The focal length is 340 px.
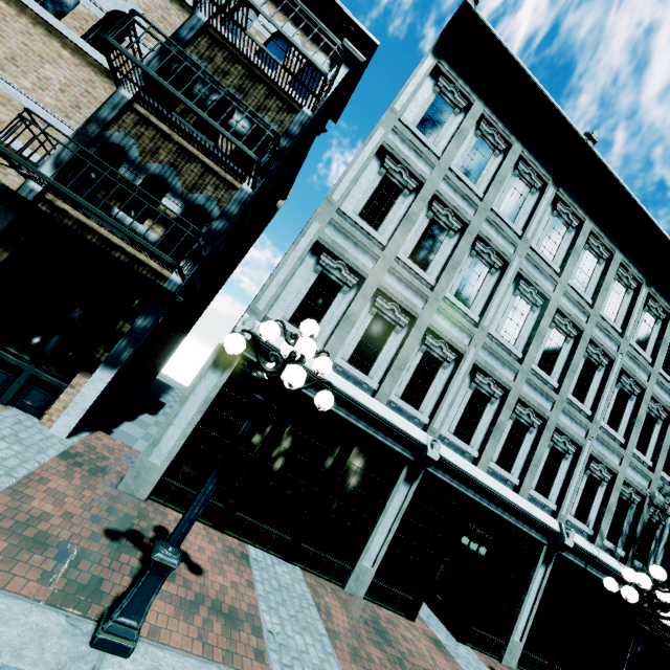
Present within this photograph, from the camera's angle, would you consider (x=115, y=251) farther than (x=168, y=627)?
Yes

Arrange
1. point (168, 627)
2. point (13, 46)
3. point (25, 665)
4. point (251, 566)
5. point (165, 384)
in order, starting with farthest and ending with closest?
1. point (165, 384)
2. point (13, 46)
3. point (251, 566)
4. point (168, 627)
5. point (25, 665)

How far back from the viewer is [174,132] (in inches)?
292

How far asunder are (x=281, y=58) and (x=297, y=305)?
6.60 metres

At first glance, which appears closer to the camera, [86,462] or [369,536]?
[86,462]

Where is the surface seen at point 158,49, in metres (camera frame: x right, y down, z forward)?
(-3.83, -6.19, 7.27)

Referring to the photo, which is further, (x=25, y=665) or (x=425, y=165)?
(x=425, y=165)

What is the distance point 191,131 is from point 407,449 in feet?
28.5

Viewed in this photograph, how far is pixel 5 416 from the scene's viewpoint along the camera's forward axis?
5.89 meters

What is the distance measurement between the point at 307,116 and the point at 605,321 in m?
10.9

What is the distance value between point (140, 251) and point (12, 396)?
3.60 metres

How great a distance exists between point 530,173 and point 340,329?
299 inches

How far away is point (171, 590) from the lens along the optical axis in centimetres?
426

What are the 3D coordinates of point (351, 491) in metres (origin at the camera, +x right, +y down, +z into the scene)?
(0.36, 3.47, 7.42)

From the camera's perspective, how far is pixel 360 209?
25.8ft

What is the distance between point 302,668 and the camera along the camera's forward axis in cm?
426

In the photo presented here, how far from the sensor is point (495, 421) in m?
8.77

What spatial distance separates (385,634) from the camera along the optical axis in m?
6.39

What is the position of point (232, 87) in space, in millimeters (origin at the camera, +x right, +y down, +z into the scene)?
(-2417, -5863, 7934)

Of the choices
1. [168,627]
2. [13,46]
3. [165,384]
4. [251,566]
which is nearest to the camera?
[168,627]

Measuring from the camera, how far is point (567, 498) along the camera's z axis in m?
9.47

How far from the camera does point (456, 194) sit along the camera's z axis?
876cm

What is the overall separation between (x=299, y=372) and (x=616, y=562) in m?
12.4
